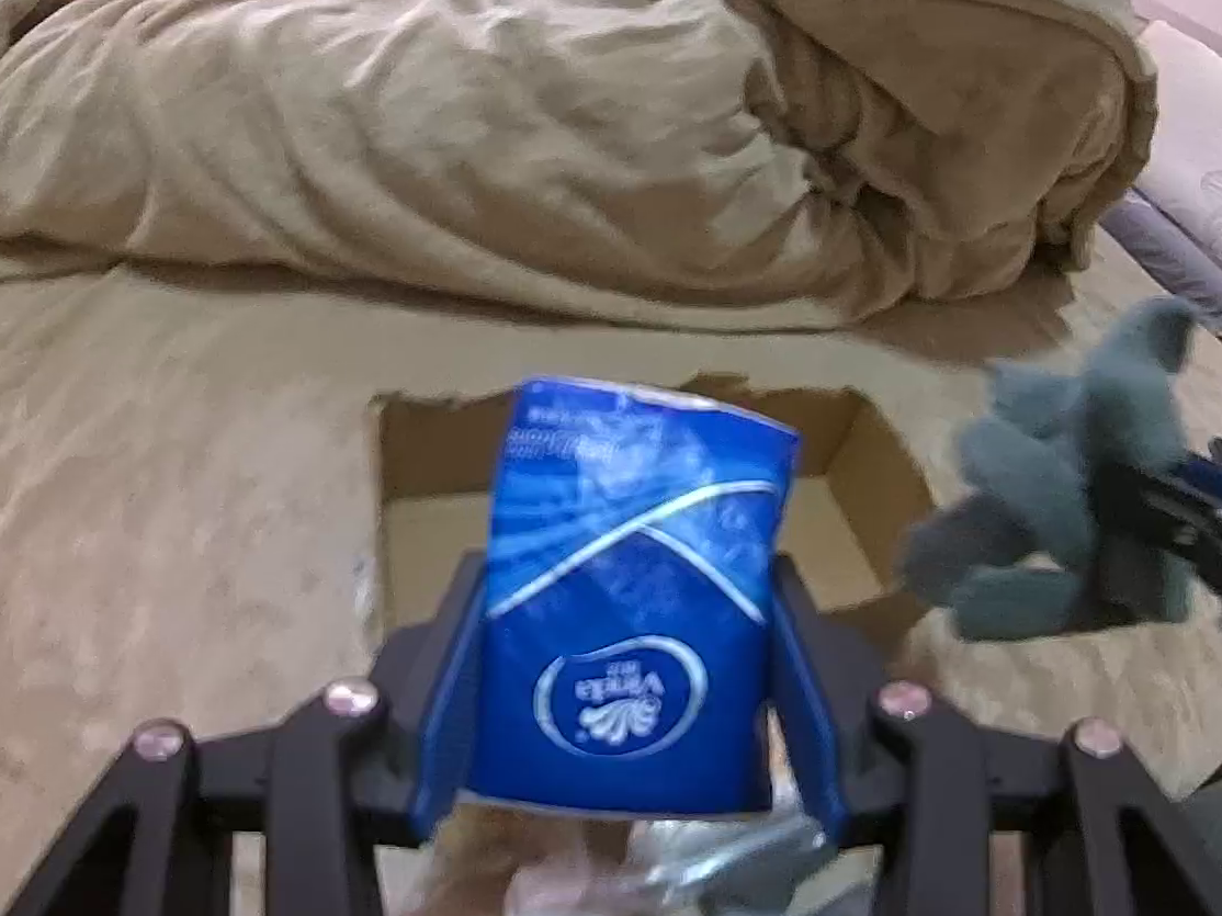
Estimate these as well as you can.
Q1. would the blue tissue pack at pixel 636,507 be more than 0.86 inches across
(yes/no)
A1. yes

Q2. Estimate how far the cardboard box at pixel 861,486 lies from the heaped tan duvet at pixel 655,105 in the physical scene. [inches] A rough figure will do. Tell me briefly.
A2. ~10 inches

Q3. I'm trying to figure out if the cardboard box at pixel 861,486 or the blue tissue pack at pixel 636,507 is closer to the camera. Which? Answer in a sentence.
A3. The blue tissue pack is closest.

